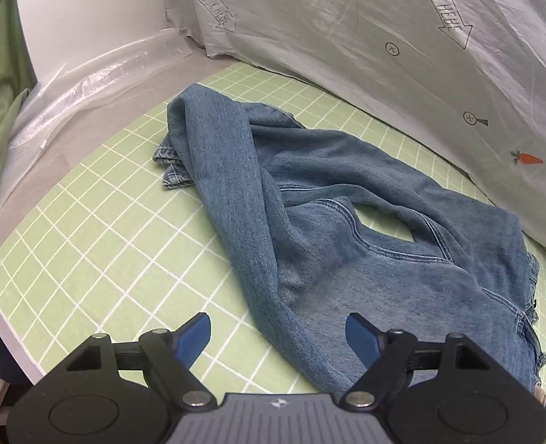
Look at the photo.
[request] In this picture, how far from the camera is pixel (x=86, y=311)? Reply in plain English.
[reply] In camera coordinates, pixel (x=86, y=311) has a depth of 23.4 centimeters.
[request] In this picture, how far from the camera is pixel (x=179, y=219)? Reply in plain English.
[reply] In camera coordinates, pixel (x=179, y=219) has a depth of 30.9 centimeters.
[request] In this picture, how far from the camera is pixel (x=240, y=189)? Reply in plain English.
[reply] In camera coordinates, pixel (x=240, y=189) has a depth of 28.5 centimeters.
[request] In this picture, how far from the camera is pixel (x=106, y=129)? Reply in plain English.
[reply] In camera coordinates, pixel (x=106, y=129) has a depth of 38.6 centimeters.
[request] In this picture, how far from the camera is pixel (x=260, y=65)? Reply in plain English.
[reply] In camera coordinates, pixel (x=260, y=65) has a depth of 55.1 centimeters.
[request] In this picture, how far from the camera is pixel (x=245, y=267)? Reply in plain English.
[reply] In camera coordinates, pixel (x=245, y=267) has a depth of 25.9 centimeters.
